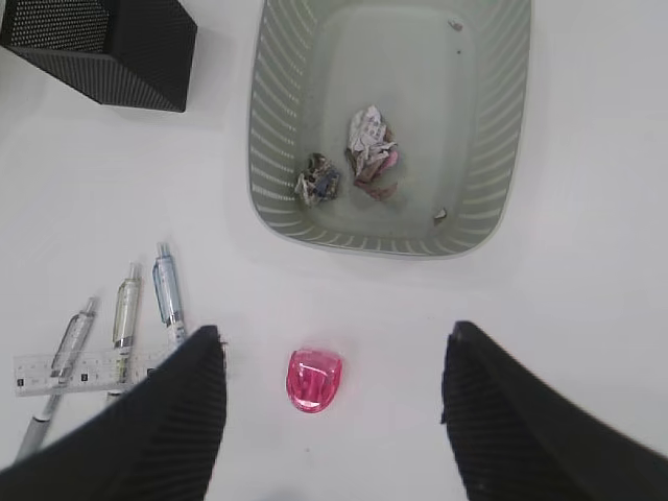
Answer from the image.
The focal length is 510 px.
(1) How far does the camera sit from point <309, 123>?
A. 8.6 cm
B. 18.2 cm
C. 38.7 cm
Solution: C.
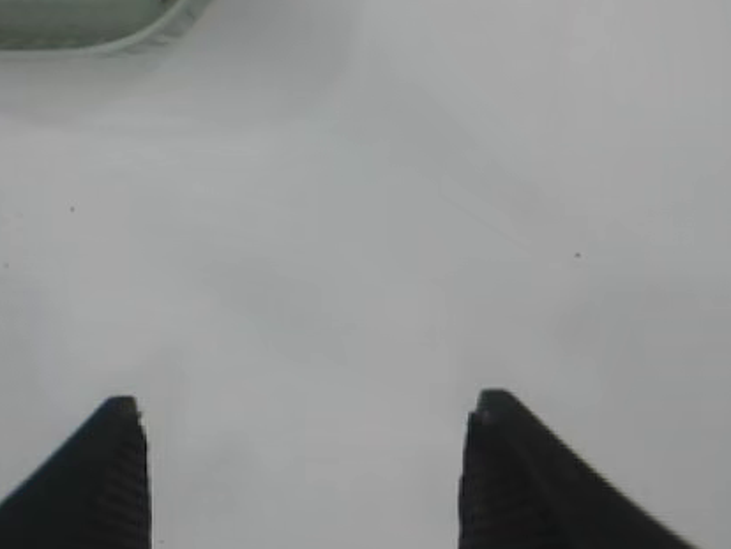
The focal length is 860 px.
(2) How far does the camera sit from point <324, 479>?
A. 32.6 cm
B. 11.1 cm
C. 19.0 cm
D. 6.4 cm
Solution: A.
